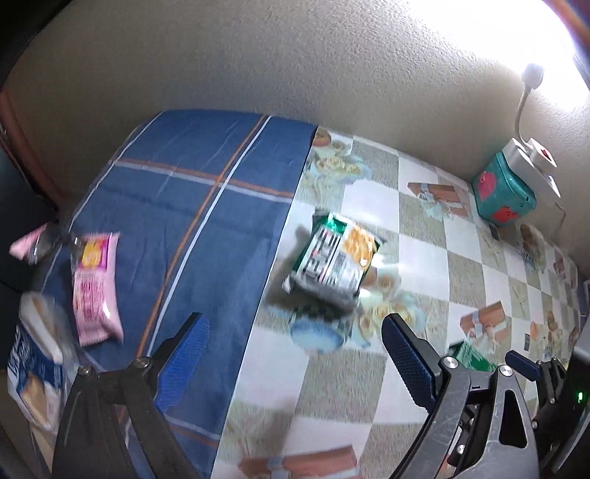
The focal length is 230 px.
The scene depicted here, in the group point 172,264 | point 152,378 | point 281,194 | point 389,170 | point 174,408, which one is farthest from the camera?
point 389,170

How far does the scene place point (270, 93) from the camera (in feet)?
0.842

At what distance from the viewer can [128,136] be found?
268 millimetres

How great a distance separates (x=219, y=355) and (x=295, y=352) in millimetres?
60

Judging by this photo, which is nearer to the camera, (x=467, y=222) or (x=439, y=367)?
(x=439, y=367)

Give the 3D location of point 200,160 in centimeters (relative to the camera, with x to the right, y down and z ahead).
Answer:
(-11.4, -11.3, 24.3)

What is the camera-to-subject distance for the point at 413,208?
0.239 metres

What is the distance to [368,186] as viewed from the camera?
0.243 m

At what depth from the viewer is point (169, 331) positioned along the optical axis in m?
0.162

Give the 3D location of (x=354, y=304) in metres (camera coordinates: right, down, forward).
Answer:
(0.048, 0.041, 0.171)

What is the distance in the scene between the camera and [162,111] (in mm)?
296

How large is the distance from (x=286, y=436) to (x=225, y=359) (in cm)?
8.0

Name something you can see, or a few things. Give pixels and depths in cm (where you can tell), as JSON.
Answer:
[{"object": "checkered tablecloth", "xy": [423, 258], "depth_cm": 21.0}, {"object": "pink snack pack", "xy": [96, 287]}, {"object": "blue cloth", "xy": [198, 206], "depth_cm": 21.5}]

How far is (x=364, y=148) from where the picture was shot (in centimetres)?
26.6

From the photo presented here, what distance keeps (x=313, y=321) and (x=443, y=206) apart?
8.95 inches

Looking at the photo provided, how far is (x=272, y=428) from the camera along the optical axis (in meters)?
0.137

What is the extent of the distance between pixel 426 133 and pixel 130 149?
432mm

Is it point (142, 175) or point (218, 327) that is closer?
point (218, 327)
